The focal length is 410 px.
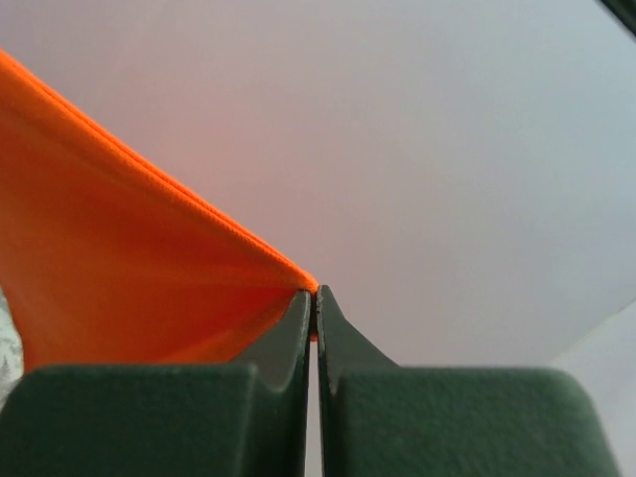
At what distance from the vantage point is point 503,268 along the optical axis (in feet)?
1.993

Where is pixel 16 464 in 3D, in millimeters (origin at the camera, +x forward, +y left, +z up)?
(29, 22, -16)

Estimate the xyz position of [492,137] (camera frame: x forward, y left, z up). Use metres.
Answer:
(0.575, -0.245, 0.142)

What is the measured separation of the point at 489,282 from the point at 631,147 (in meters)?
0.260

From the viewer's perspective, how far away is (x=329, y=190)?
0.625 m

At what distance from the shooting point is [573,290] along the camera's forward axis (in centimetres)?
59.6

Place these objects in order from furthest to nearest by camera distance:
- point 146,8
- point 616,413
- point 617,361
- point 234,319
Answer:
point 146,8 > point 617,361 > point 616,413 > point 234,319

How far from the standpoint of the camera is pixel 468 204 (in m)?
0.598

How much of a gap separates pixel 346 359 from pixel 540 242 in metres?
0.601

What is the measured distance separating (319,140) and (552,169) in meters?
0.334

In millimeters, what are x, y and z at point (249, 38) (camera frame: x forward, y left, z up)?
(600, 101, 294)

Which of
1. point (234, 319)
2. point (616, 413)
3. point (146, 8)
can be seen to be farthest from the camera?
point (146, 8)

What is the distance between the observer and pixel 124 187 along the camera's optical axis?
0.437 ft

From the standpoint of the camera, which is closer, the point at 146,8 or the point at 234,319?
the point at 234,319

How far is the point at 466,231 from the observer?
0.606 m

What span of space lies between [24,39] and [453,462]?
857 millimetres

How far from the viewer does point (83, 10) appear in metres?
0.631

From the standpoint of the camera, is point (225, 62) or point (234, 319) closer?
point (234, 319)

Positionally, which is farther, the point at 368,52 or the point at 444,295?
the point at 444,295

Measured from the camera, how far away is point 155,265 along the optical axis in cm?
15.0

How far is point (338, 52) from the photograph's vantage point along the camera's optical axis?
0.583 m

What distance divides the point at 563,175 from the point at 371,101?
289 millimetres

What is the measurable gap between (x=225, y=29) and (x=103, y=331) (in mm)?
559
